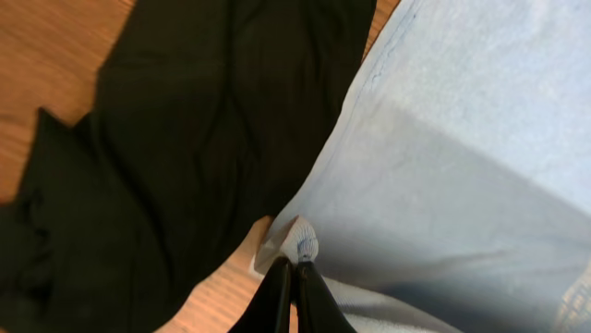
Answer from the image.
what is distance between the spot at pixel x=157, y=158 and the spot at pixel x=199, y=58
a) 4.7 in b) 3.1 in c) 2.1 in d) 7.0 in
b) 3.1 in
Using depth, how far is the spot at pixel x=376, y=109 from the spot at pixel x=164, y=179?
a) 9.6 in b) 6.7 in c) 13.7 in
b) 6.7 in
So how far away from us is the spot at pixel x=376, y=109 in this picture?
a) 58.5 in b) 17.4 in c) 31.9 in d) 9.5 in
d) 9.5 in
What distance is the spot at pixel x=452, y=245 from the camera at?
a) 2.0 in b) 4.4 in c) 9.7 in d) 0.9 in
c) 9.7 in
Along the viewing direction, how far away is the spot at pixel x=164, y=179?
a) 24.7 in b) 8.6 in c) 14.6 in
b) 8.6 in
